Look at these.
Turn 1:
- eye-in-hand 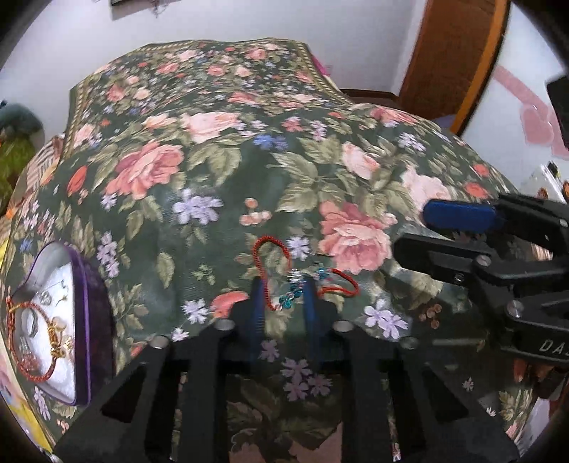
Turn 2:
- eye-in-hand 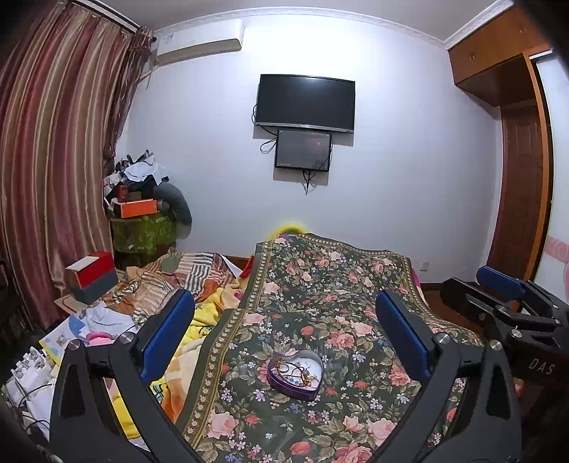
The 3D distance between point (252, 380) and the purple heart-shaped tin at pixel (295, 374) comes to 76 mm.
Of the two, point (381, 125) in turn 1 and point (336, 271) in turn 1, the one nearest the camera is point (336, 271) in turn 1.
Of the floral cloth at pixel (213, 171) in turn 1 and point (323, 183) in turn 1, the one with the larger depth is point (323, 183) in turn 1.
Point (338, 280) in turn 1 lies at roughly 130 mm from the camera.
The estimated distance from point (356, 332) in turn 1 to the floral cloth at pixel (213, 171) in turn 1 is 118 mm.
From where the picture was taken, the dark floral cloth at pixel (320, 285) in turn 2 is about 777 mm away.
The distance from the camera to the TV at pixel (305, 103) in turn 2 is 1392 mm.
